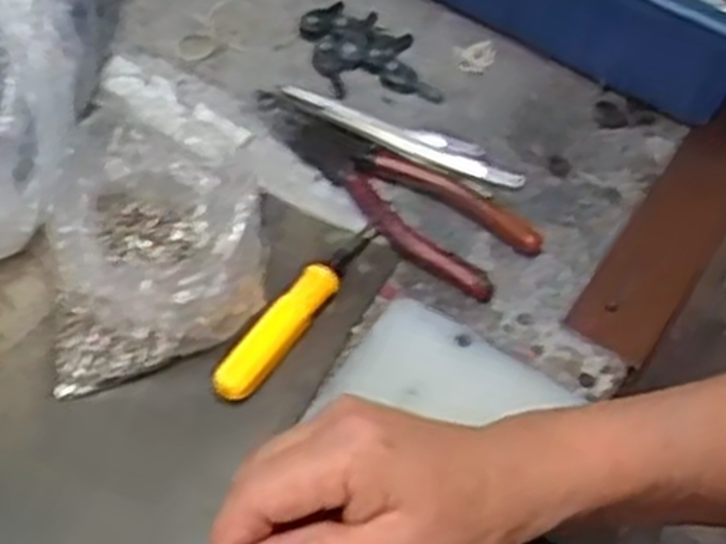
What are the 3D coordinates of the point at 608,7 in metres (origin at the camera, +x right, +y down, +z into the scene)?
(0.113, -0.122, 0.510)

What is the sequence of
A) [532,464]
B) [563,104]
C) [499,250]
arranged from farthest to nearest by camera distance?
[563,104] → [499,250] → [532,464]

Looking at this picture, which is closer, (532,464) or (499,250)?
(532,464)

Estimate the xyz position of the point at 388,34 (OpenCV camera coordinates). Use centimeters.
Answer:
(1.3, -12.3, 57.1)

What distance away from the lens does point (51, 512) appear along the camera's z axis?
40.1 centimetres

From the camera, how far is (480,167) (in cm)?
51.9

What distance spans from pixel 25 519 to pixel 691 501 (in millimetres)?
239

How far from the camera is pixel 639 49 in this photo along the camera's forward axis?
51.4 centimetres

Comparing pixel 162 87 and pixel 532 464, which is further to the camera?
pixel 162 87

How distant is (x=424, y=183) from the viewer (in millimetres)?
510

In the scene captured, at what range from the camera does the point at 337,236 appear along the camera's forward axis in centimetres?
49.0

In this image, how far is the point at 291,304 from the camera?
44.7 centimetres

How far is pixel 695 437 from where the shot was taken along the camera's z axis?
0.379 m

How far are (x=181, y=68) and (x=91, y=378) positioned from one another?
18.5 cm

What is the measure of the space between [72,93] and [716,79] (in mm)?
284

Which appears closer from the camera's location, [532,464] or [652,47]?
[532,464]

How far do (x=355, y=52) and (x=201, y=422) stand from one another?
8.55 inches

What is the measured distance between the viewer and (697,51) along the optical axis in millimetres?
491

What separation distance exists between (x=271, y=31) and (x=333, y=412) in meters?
0.265

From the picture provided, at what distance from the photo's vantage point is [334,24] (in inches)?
22.16

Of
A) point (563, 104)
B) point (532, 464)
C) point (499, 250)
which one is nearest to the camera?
point (532, 464)

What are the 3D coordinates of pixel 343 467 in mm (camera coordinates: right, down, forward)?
(-6, 61, 340)

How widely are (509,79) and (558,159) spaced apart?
0.176 ft
